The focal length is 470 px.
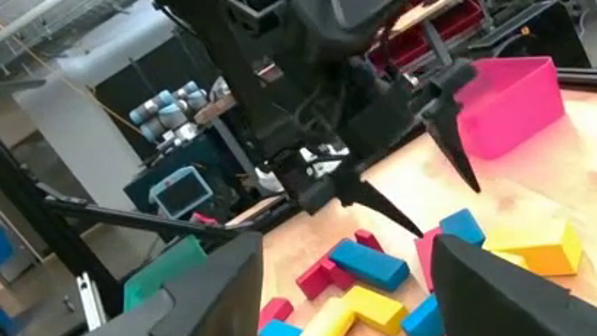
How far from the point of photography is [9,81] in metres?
4.74

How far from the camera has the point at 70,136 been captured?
16.565 feet

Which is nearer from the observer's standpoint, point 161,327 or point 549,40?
point 161,327

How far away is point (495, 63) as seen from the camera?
642 millimetres

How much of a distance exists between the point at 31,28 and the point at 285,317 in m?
4.84

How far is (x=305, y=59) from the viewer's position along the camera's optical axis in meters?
0.35

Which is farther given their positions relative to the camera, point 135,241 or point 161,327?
point 135,241

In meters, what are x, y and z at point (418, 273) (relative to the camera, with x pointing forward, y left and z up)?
(0.436, -0.112, -0.099)

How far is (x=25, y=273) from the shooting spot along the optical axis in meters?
4.63

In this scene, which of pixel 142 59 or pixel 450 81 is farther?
pixel 142 59

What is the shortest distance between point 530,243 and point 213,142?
2.65 meters

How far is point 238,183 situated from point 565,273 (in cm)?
279.4

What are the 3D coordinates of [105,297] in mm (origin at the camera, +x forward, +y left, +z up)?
(759, 309, -208)

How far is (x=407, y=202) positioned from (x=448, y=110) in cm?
21.3

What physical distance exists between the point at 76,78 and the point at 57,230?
476.7cm

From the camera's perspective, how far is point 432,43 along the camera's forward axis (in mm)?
3357

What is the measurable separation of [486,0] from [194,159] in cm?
284.0

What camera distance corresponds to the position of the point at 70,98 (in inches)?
197.02

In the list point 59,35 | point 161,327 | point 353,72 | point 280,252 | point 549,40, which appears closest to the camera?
point 161,327

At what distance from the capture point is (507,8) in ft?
13.02

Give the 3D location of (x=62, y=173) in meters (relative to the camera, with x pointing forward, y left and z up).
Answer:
(5.077, 2.534, -0.056)

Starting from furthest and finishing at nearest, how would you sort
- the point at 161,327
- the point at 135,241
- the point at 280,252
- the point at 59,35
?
the point at 135,241 > the point at 59,35 > the point at 280,252 > the point at 161,327

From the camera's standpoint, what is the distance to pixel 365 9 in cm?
32.3
